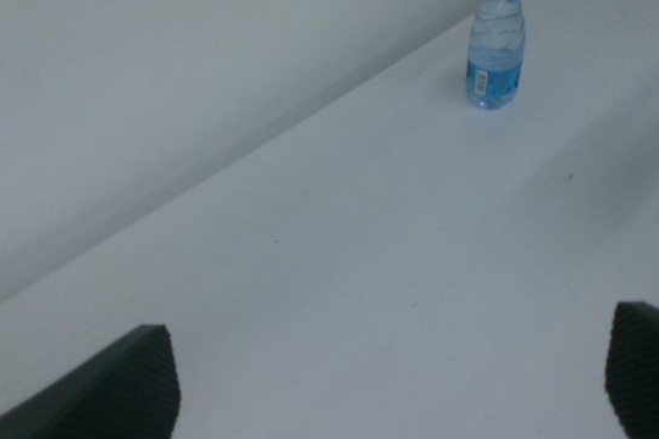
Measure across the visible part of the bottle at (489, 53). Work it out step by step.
True size ≈ 6.2 cm
Endpoints: (469, 52), (523, 56)
Apparent size = √((523 - 469)² + (56 - 52)²) = 54 px
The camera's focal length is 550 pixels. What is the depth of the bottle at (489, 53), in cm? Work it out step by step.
Depth = focal length × true size / apparent size = 550 × 6.2 / 54 = 63.1 cm
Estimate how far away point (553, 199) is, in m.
0.587
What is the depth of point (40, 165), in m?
0.572
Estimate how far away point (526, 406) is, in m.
0.458
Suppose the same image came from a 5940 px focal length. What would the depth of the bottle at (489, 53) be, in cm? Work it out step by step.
Depth = focal length × true size / apparent size = 5940 × 6.2 / 54 = 682.0 cm
